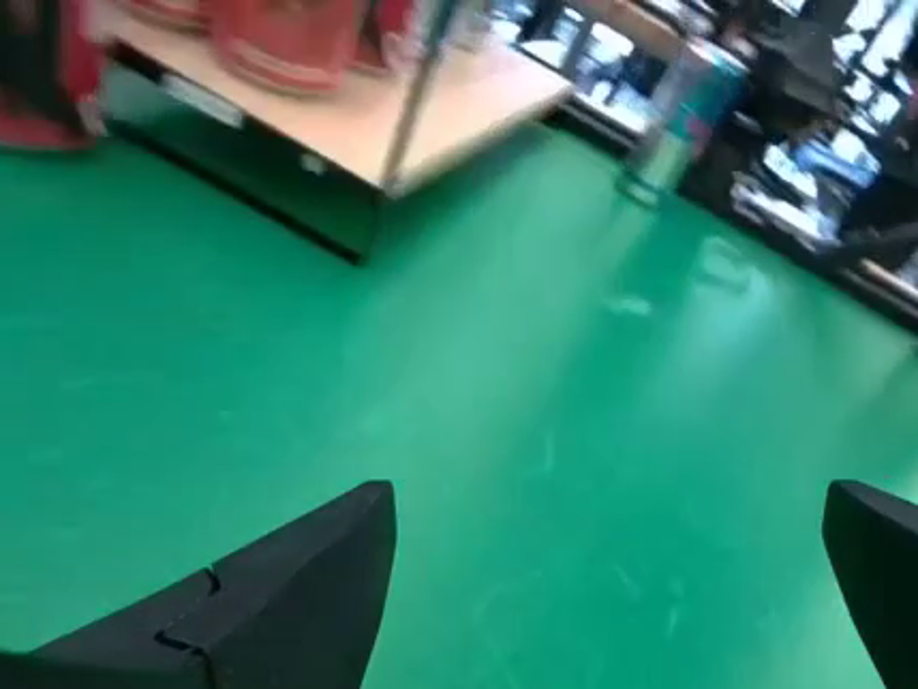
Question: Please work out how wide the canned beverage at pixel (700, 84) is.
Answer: 59 mm

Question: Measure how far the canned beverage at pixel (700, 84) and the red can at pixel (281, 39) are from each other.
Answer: 372 mm

